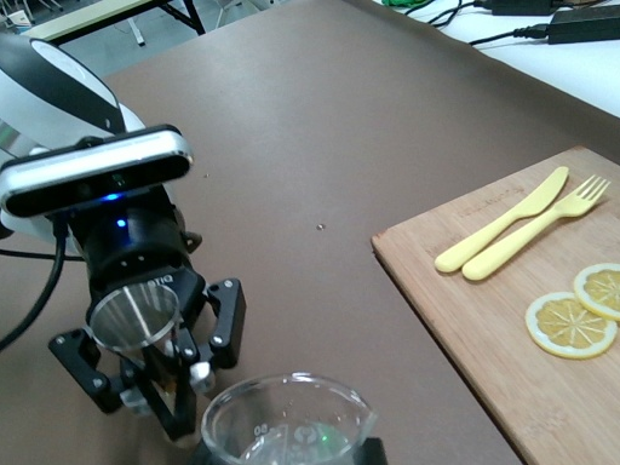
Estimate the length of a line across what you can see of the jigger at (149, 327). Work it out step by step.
Real size ≈ 4.3 cm
Edge pixels: (128, 358), (174, 293)
Size in pixels = √((174 − 128)² + (358 − 293)²) = 80 px
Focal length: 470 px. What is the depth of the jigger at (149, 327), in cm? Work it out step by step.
Distance = focal length × real size ÷ size in pixels = 470 × 4.3 ÷ 80 = 25.3 cm
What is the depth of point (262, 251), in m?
0.515
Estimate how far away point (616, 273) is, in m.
0.347
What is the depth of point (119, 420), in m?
0.404
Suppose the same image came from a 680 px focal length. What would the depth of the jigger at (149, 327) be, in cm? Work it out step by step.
Distance = focal length × real size ÷ size in pixels = 680 × 4.3 ÷ 80 = 36.5 cm
